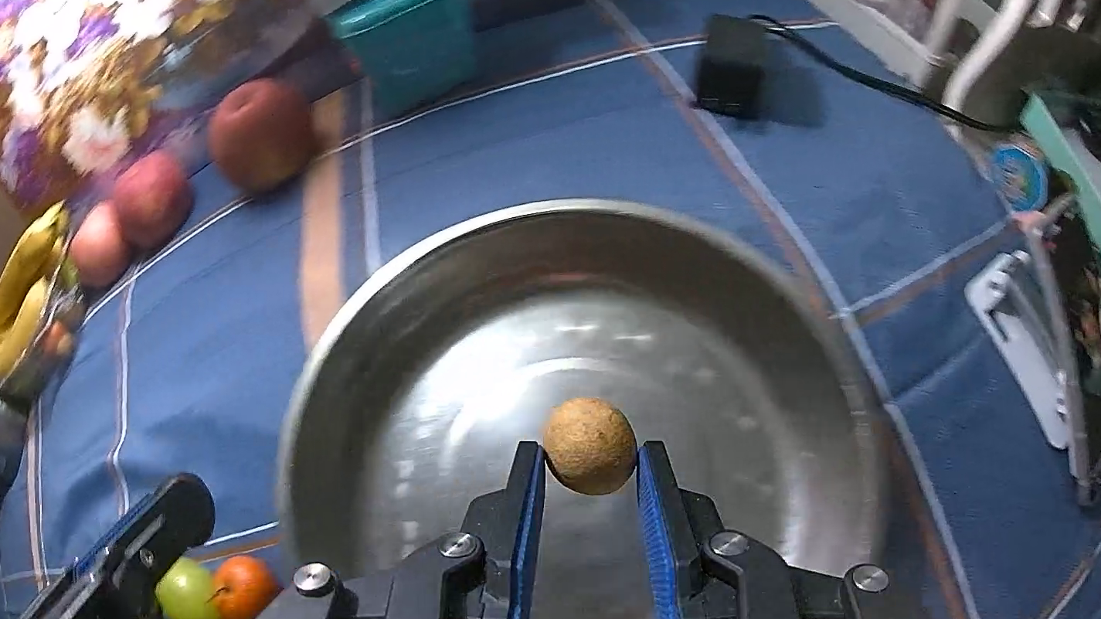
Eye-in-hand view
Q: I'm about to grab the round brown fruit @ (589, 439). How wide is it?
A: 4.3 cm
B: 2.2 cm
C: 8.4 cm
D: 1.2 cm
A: B: 2.2 cm
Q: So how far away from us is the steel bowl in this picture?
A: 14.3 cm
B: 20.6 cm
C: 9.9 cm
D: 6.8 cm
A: B: 20.6 cm
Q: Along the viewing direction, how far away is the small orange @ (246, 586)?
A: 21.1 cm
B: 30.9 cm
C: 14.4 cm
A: C: 14.4 cm
